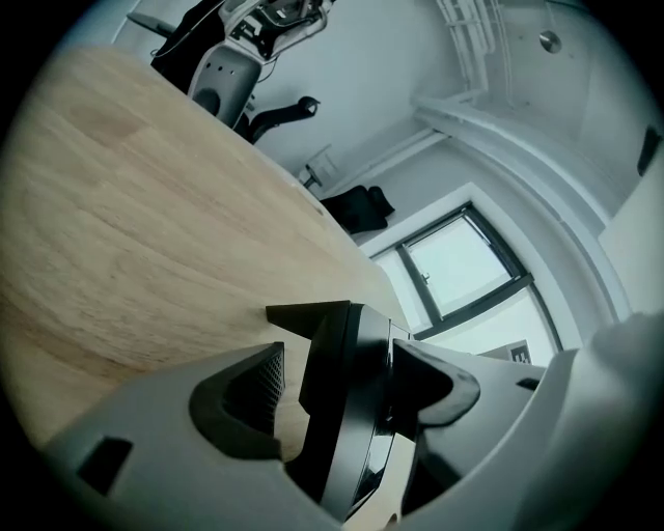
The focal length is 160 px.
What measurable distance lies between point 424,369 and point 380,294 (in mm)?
494

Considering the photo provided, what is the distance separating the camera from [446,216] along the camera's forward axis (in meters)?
1.374

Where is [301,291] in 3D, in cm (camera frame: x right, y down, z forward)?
(-4.6, 3.5, 20.1)

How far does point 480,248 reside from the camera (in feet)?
3.710

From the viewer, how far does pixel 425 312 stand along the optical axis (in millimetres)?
1237

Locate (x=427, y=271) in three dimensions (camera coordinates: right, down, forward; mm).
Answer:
(877, 53, 1382)

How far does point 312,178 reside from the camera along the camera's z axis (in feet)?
3.697

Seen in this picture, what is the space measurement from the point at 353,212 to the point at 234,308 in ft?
4.550

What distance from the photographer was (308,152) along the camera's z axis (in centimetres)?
159.5

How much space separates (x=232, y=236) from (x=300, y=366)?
15.1 cm

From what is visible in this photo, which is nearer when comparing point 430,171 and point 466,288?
point 466,288

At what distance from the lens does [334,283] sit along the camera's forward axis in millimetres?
292

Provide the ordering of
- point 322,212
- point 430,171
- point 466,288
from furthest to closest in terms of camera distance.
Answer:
1. point 430,171
2. point 466,288
3. point 322,212

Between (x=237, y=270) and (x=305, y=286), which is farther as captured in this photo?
(x=305, y=286)

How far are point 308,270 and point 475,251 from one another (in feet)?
5.266

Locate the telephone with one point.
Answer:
(348, 415)

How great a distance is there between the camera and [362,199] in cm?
140.8

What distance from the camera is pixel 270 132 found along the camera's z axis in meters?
1.296
